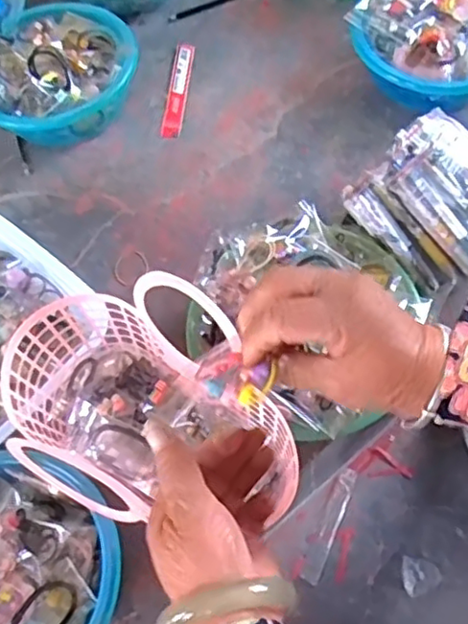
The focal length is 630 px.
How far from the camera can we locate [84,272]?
779 mm

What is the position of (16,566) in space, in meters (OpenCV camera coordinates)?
(-0.193, 0.228, 0.571)

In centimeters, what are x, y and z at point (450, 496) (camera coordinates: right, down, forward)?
(27.8, 23.8, 78.3)

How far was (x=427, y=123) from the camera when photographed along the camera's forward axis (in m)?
0.70

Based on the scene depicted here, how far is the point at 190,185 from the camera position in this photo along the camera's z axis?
2.703 feet

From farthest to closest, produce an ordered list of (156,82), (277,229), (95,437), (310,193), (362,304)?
(156,82) > (310,193) > (277,229) > (95,437) > (362,304)

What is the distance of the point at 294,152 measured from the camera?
836 mm

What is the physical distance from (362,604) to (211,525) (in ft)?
1.65

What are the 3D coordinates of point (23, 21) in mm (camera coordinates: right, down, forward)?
(-288, -399, 892)

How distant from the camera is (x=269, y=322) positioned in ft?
1.07

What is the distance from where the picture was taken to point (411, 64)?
78.6 cm

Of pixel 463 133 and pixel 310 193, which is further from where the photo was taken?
pixel 310 193

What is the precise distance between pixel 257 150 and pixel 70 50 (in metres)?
0.28

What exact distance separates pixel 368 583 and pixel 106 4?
2.909 feet

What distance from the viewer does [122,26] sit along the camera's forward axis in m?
0.87

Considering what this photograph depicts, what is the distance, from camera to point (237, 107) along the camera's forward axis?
88.1 cm

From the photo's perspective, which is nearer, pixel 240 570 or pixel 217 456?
pixel 240 570

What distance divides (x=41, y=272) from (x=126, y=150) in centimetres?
24.4

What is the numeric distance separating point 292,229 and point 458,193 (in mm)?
177

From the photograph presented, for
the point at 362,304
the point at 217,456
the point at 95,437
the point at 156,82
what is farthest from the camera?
the point at 156,82

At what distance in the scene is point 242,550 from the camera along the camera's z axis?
1.097ft

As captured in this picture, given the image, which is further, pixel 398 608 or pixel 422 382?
pixel 398 608

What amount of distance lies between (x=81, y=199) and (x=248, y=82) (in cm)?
29.5
